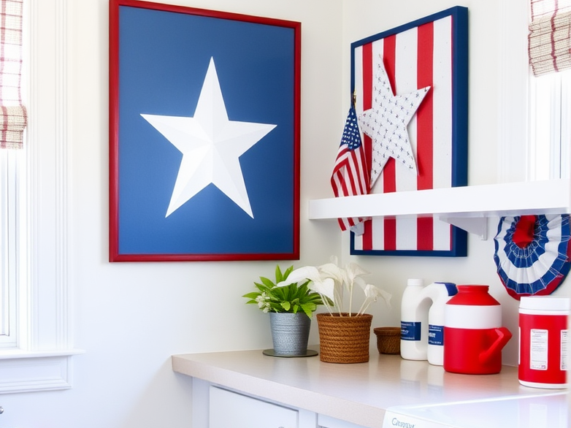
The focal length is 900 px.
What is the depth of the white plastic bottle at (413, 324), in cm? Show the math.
Edges: (413, 278), (413, 360)
Actual span ≈ 23.9 cm
Span in the image = 360 - 278 = 82 px
Distance from the camera = focal length · actual span / span in the image = 900 · 23.9 / 82 = 262.3 cm
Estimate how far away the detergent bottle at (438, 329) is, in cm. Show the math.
Edges: (440, 282), (442, 365)
Actual span ≈ 23.4 cm
Span in the image = √((442 - 440)² + (365 - 282)²) = 83 px
Distance from the camera = focal length · actual span / span in the image = 900 · 23.4 / 83 = 253.7 cm
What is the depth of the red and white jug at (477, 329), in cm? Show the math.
Edges: (477, 285), (477, 374)
Actual span ≈ 23.3 cm
Span in the image = 374 - 285 = 89 px
Distance from the camera = focal length · actual span / span in the image = 900 · 23.3 / 89 = 235.6 cm
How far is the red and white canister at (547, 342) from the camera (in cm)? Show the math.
Edges: (544, 296), (541, 388)
Actual span ≈ 21.7 cm
Span in the image = √((544 - 541)² + (388 - 296)²) = 92 px
Distance from the camera = focal length · actual span / span in the image = 900 · 21.7 / 92 = 212.3 cm
